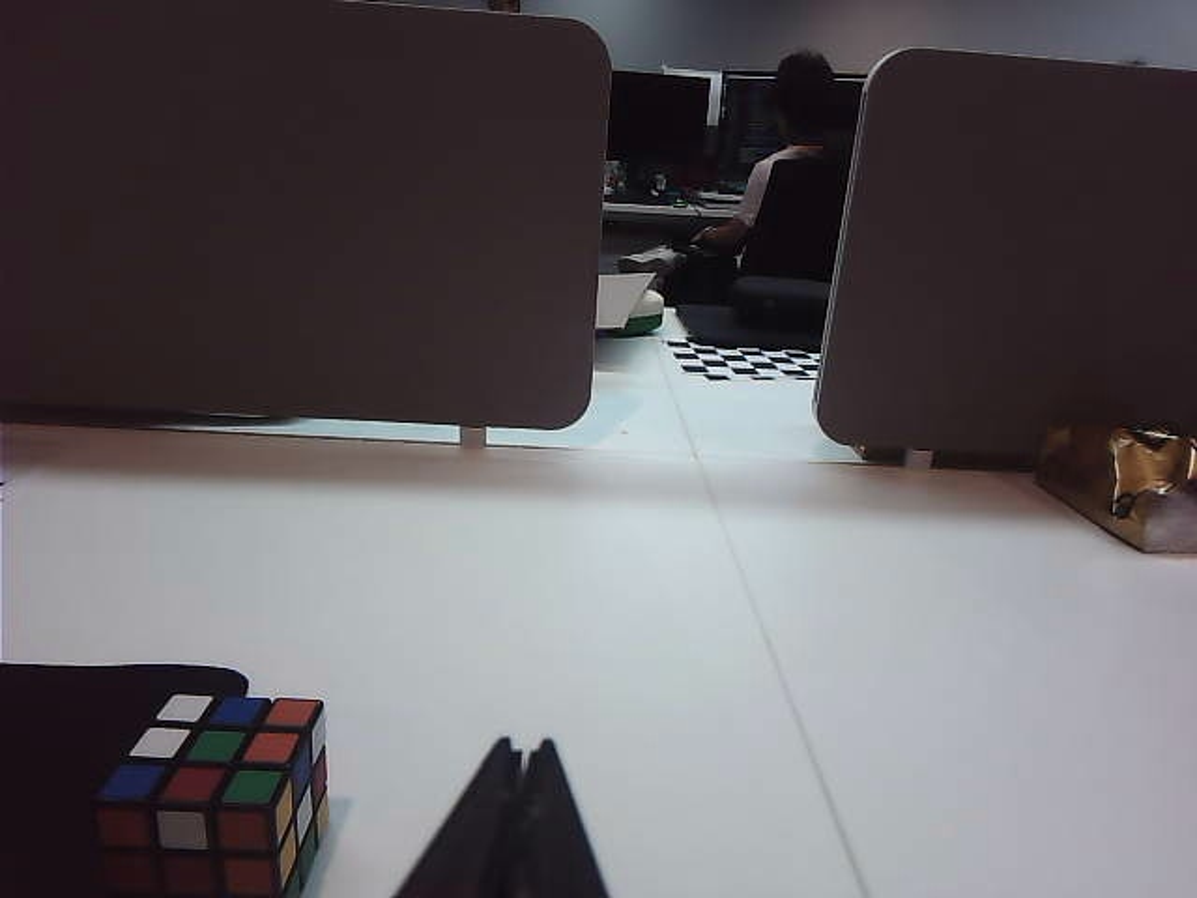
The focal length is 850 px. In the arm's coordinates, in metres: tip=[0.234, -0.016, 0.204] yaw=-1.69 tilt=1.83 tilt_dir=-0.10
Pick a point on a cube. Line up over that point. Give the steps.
Cube: pixel (214, 805)
Where the gripper would land: below the image
Gap right in the image ≈ -0.110 m
Gap up in the image ≈ 0.142 m
Image right, in the arm's axes = (cos(yaw), sin(yaw)) = (cos(-1.69), sin(-1.69)) = (-0.119, -0.993)
Image up, in the arm's axes = (-sin(yaw), cos(yaw)) = (0.993, -0.119)
Move = gap right · image right + gap up · image up = -0.110 · (-0.119, -0.993) + 0.142 · (0.993, -0.119) = (0.154, 0.092) m
New position = tip + move = (0.234, -0.016) + (0.154, 0.092) = (0.388, 0.076) m
Length of the move = √(0.154² + 0.092²) = 0.179 m
Lined up to begin with (within 0.02 m)? 0.179 ≥ 0.02, so no
